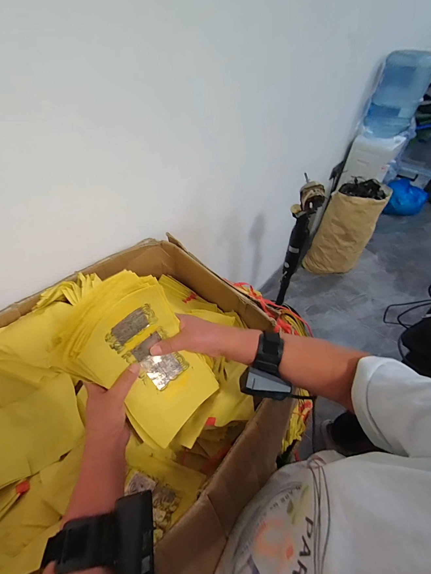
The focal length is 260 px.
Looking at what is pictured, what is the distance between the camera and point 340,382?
350 mm

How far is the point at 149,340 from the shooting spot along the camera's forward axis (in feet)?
1.207

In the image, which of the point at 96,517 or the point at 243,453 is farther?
the point at 243,453

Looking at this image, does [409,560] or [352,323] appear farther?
[352,323]

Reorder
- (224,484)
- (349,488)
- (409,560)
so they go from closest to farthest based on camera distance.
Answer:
(409,560) < (349,488) < (224,484)

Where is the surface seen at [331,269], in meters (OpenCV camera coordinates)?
(0.826, -0.122, 1.824)

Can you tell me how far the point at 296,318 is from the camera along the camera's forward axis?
0.750 metres

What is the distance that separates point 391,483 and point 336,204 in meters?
1.592

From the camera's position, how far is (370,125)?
1.572m

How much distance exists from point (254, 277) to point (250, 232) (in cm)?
31.5

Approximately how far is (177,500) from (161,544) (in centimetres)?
9.3

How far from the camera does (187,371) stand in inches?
15.36

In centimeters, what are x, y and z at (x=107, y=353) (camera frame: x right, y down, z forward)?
(-13.2, 8.1, 31.3)

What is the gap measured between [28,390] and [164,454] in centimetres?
26.5

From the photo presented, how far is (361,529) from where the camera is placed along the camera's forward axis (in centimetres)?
19.1

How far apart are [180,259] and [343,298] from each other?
153.9 centimetres

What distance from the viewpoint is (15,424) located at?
1.412ft

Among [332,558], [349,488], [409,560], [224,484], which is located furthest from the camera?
[224,484]

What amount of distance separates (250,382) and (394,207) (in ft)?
8.445

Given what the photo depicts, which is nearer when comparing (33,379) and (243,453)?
(243,453)

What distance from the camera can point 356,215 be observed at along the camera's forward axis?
4.966 ft

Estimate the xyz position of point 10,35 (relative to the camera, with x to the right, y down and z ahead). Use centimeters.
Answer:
(-75.8, -93.0, 94.8)

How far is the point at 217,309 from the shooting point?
27.49 inches
